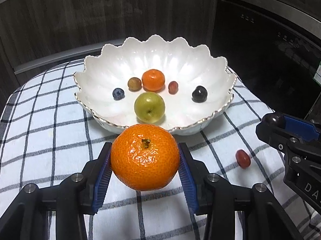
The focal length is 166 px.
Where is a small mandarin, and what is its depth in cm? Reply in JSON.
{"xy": [153, 80], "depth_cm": 30.7}
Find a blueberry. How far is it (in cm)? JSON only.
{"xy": [118, 94], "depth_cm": 30.5}
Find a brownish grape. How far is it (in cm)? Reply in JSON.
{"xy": [134, 83], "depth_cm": 31.6}
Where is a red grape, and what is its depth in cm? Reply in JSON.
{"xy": [173, 87], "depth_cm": 31.2}
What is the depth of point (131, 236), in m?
0.145
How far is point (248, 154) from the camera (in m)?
0.213
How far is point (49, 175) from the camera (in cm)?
20.1
